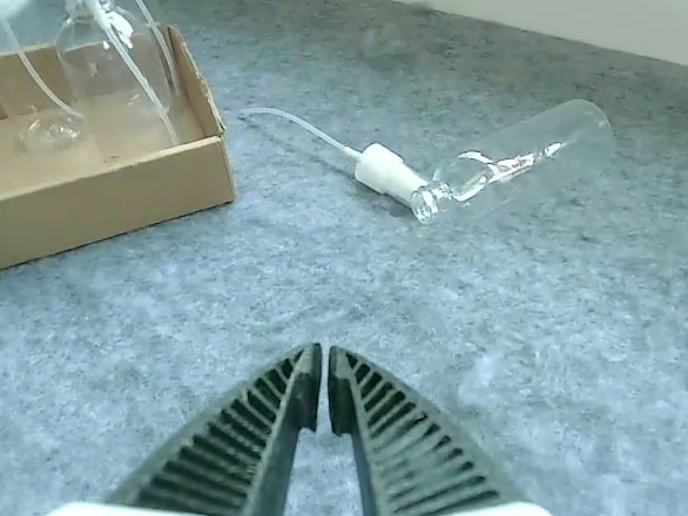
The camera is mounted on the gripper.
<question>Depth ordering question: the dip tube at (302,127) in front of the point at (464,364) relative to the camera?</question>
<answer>no</answer>
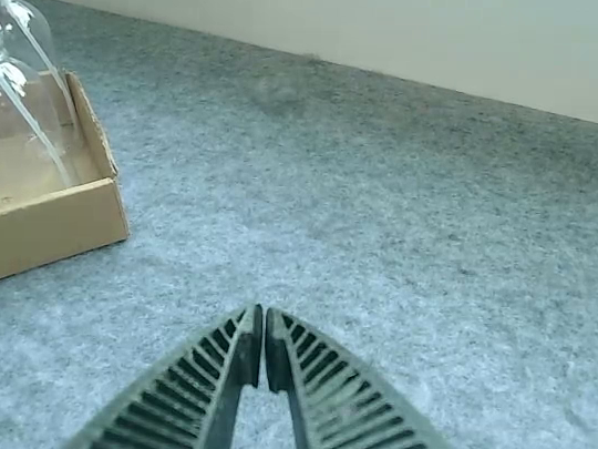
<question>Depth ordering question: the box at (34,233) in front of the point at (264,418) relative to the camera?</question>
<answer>no</answer>
